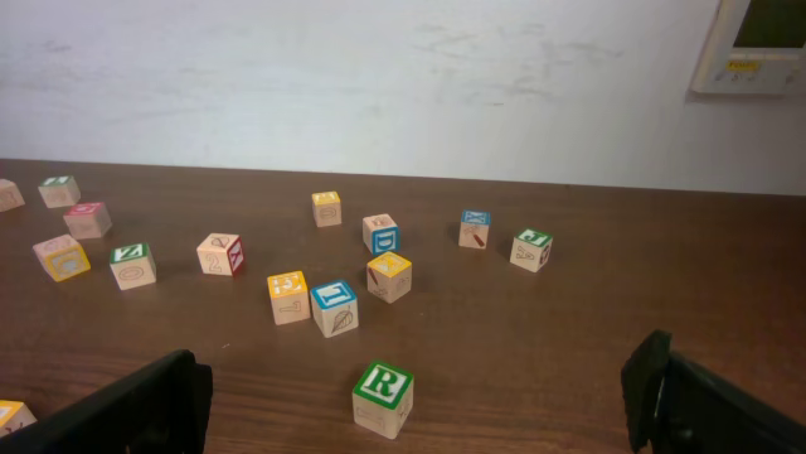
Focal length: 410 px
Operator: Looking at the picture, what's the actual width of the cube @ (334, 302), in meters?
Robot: 0.036 meters.
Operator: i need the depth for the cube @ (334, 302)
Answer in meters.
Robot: 0.327 meters.
